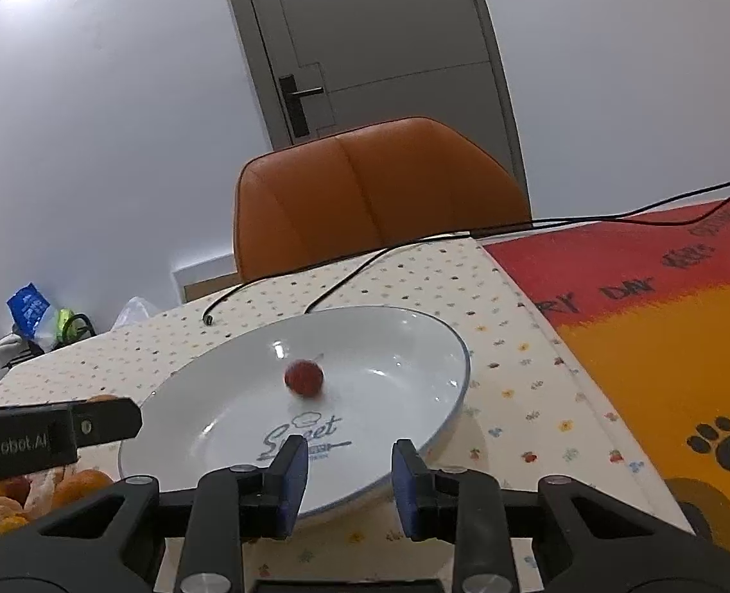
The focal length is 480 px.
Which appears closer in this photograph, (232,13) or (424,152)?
(424,152)

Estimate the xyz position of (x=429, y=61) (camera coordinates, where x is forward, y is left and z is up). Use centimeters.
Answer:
(158.2, -23.6, 85.6)

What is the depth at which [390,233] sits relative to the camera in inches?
30.31

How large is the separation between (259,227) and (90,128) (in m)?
1.422

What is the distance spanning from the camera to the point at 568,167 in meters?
1.340

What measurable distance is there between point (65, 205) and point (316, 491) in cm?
193.7

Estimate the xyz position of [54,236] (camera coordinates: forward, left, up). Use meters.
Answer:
(1.708, 1.300, 0.278)

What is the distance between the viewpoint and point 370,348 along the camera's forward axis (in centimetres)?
32.2

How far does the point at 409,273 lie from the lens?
0.498m

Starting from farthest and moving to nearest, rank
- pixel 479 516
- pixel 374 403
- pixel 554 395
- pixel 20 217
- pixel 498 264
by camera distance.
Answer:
pixel 20 217 → pixel 498 264 → pixel 374 403 → pixel 554 395 → pixel 479 516

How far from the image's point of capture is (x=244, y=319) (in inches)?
19.34

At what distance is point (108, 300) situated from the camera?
1.819 m

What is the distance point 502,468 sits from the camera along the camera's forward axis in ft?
0.707

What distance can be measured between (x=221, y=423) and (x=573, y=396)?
0.723 ft

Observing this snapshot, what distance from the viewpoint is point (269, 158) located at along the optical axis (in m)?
0.722

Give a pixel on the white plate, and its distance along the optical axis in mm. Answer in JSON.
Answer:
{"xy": [399, 346], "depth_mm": 309}

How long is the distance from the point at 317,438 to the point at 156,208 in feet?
5.556

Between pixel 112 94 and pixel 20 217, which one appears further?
pixel 20 217
